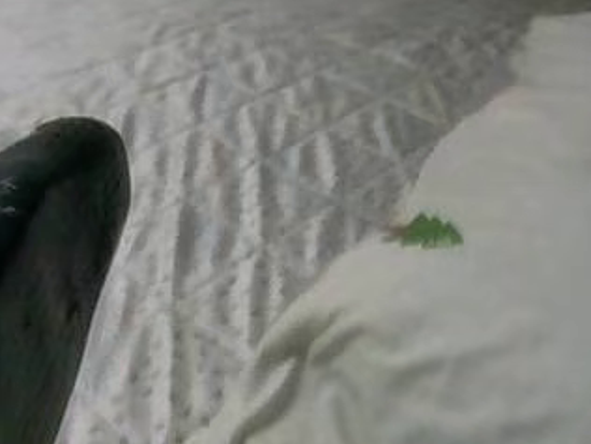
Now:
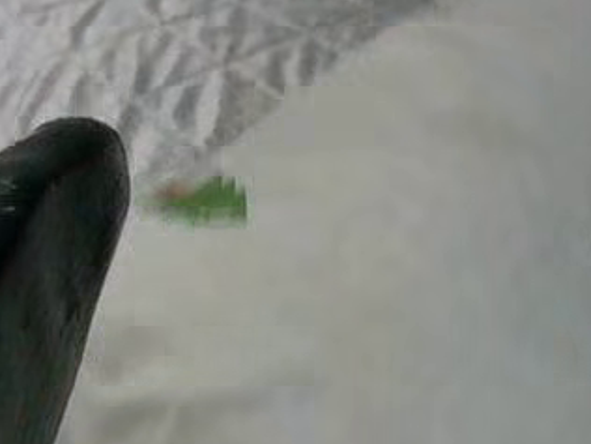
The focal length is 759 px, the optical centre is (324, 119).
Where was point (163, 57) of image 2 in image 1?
[274, 124]
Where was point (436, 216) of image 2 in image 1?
[589, 230]
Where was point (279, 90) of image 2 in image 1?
[375, 146]
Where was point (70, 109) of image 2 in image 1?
[217, 173]
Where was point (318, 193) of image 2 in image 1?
[504, 221]
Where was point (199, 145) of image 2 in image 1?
[328, 194]
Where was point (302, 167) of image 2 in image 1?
[484, 205]
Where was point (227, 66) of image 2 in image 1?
[327, 128]
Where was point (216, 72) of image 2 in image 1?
[320, 134]
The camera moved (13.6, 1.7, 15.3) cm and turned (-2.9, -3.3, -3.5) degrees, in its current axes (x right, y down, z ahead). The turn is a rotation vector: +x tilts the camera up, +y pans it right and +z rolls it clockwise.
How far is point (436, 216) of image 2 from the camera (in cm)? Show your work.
Match in image 1: (589, 230)
Lens distortion: small
Without the rotation = (589, 230) rotated by (2.9, 3.3, 3.5) degrees = (631, 211)
Parallax in x = 631 - 436 = 195 px
Pixels from centre = 631 - 324 = 307 px
Depth = (focal length * move right - pixels from centre * move ahead) / parallax = (759 * 13.6 - 307 * 15.3) / 195 = (10322.4 - 4697.1) / 195 = 5625.3 / 195 = 28.8 cm
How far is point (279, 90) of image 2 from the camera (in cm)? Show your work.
Match in image 1: (375, 146)
Lens distortion: small
Without the rotation = (375, 146) rotated by (2.9, 3.3, 3.5) degrees = (418, 112)
Parallax in x = 418 - 279 = 139 px
Pixels from centre = 418 - 324 = 94 px
Depth = (focal length * move right - pixels from centre * move ahead) / parallax = (759 * 13.6 - 94 * 15.3) / 139 = (10322.4 - 1438.2) / 139 = 8884.2 / 139 = 63.9 cm
